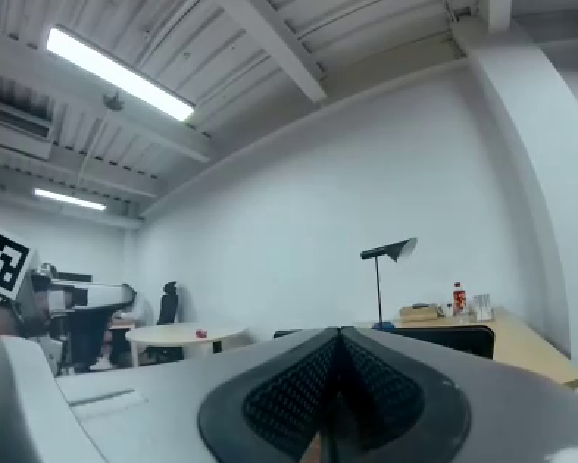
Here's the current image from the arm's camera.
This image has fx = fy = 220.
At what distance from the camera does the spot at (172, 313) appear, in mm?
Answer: 2864
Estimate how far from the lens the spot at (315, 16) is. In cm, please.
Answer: 136
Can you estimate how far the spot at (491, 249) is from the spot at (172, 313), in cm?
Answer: 351
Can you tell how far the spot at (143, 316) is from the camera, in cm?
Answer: 251
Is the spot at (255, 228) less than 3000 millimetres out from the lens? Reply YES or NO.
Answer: YES
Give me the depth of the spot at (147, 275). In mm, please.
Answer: 4006
